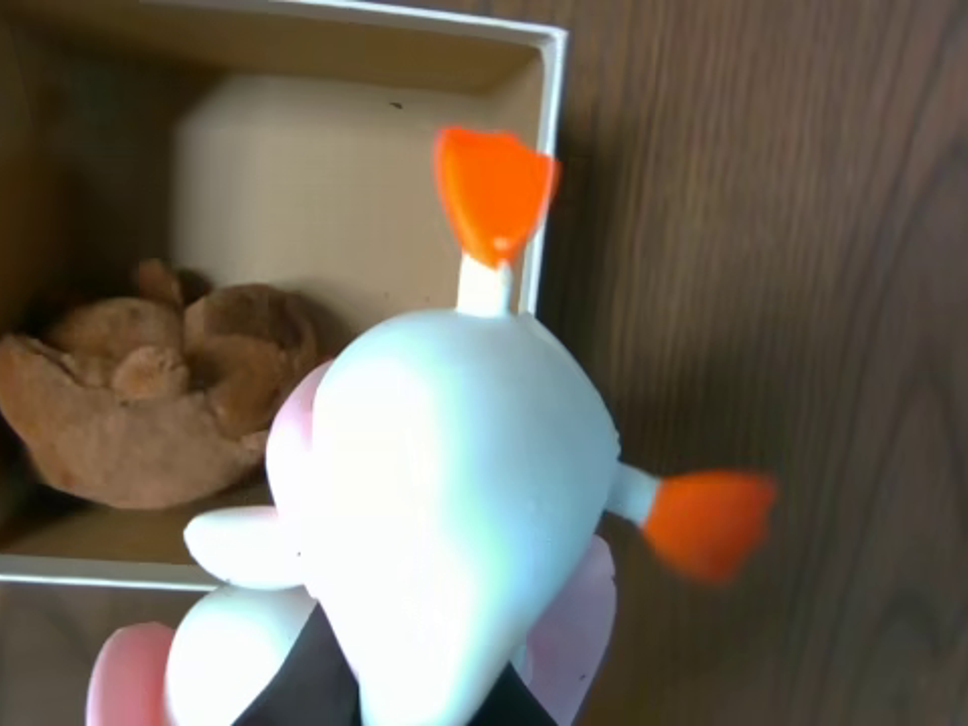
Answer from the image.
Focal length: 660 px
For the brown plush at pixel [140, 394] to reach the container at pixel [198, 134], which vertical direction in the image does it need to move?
up

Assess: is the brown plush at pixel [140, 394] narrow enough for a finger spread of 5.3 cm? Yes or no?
no

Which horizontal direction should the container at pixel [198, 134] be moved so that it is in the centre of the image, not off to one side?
right

